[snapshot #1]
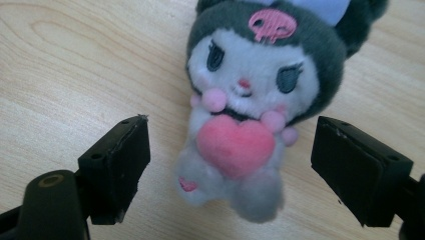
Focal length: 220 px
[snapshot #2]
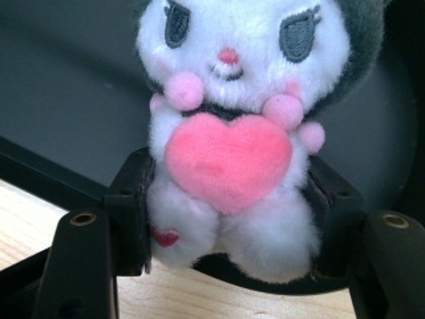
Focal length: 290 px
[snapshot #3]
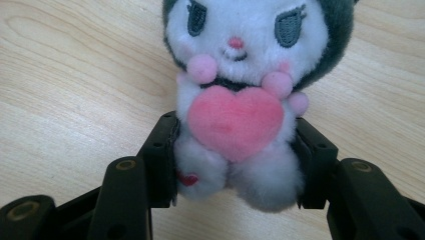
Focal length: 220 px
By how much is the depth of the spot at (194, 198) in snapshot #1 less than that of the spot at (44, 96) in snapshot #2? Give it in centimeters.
5.7 cm
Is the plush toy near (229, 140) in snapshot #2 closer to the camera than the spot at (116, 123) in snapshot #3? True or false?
true
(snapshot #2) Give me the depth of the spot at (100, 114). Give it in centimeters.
around 14.9 cm
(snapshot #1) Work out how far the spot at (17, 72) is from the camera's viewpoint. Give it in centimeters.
around 12.7 cm
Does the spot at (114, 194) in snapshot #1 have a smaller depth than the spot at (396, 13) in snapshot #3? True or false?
true
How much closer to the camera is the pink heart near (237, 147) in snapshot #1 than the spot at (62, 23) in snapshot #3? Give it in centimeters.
4.7 cm
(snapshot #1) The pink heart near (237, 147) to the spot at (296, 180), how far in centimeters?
around 7.7 cm
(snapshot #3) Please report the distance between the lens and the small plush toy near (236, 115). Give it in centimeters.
around 7.1 cm
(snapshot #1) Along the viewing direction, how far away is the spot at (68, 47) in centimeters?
around 12.8 cm
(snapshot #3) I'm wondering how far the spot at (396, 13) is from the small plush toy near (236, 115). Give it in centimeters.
around 14.6 cm
